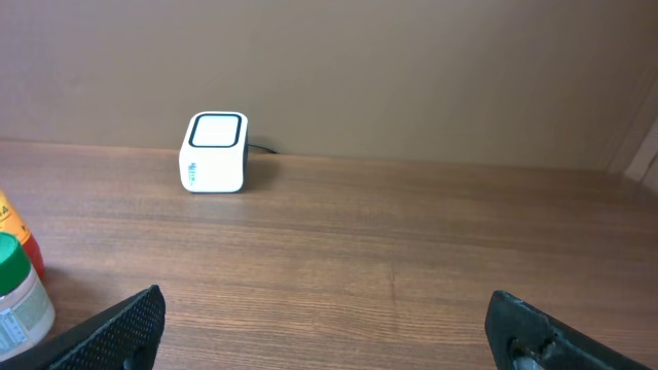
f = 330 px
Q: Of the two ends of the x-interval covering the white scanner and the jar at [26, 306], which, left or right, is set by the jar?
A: Left
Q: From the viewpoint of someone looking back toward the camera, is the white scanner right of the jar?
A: No
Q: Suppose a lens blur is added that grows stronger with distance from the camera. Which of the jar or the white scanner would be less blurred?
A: The jar
